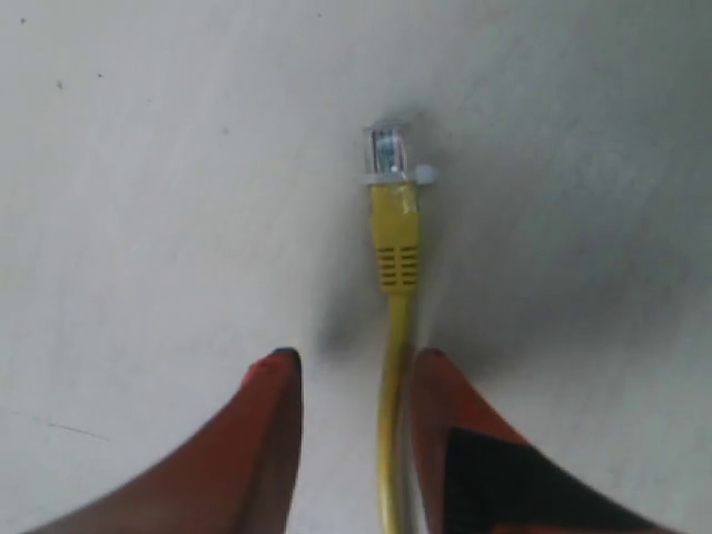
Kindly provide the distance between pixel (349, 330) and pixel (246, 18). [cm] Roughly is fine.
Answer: 9 centimeters
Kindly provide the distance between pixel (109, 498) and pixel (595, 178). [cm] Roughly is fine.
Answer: 11 centimeters
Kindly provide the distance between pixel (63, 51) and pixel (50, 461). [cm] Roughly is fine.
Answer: 11 centimeters
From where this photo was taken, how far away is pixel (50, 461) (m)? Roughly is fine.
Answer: 0.15 meters
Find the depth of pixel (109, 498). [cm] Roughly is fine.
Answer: 6 centimeters
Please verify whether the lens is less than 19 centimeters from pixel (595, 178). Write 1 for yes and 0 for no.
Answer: 1
